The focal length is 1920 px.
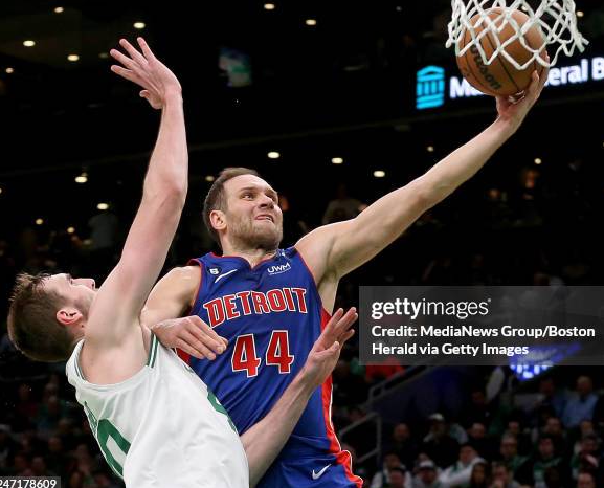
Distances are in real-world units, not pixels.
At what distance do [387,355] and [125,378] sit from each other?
13.8 metres

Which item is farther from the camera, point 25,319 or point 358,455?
point 358,455

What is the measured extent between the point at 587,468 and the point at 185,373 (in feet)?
30.9

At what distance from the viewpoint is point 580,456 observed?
14949 millimetres

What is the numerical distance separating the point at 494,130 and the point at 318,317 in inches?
36.3

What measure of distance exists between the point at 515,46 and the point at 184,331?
1.68 m

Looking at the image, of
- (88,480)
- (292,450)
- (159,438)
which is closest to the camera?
(159,438)

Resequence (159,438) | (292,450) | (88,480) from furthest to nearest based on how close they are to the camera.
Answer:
(88,480) > (292,450) > (159,438)

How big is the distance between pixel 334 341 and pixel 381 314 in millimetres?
12450

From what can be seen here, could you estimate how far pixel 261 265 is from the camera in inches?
270

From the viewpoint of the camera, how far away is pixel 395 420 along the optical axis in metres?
18.9

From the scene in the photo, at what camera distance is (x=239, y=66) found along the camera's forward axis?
24.5m

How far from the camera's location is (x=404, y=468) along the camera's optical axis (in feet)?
53.6

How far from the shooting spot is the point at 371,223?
22.1ft

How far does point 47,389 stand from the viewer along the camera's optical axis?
20.9 meters

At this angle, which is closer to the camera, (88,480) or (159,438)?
(159,438)

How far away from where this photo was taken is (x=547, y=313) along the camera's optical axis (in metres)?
17.5

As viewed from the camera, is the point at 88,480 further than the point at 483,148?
Yes

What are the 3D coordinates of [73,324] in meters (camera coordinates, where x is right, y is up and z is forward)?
(-0.67, -0.23, 5.61)

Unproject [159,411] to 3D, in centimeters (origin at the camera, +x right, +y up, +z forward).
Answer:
(-39, -46, 530)

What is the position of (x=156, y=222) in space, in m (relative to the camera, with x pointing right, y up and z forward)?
(-0.40, 0.06, 5.22)

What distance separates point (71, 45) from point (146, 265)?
22665 millimetres

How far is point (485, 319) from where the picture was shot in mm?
17536
